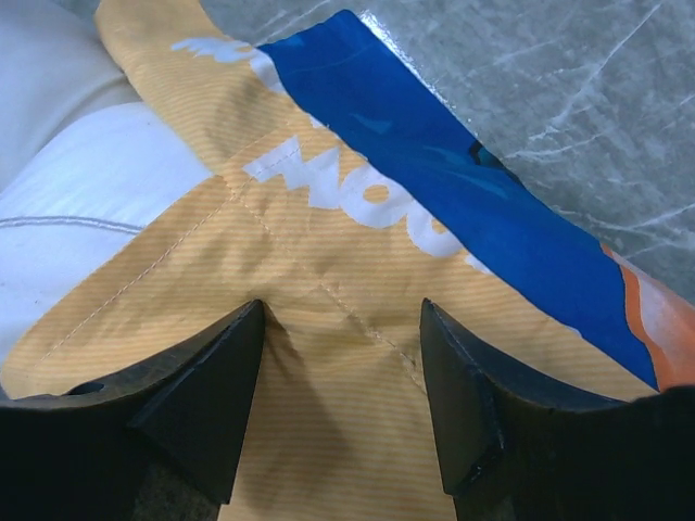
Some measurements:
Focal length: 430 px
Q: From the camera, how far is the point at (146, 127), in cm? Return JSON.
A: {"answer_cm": 16.7}
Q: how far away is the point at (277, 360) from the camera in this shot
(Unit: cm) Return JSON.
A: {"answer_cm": 14.3}
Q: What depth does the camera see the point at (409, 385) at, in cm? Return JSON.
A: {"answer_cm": 13.7}
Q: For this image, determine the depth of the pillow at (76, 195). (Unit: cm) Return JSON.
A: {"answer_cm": 15.1}
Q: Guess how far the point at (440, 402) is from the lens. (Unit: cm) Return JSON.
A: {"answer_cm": 11.4}
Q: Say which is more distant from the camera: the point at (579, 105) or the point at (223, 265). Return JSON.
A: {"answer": "point at (579, 105)"}
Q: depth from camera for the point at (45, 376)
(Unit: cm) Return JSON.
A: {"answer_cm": 13.8}
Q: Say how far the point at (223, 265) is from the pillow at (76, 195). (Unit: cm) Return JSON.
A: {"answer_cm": 6.2}
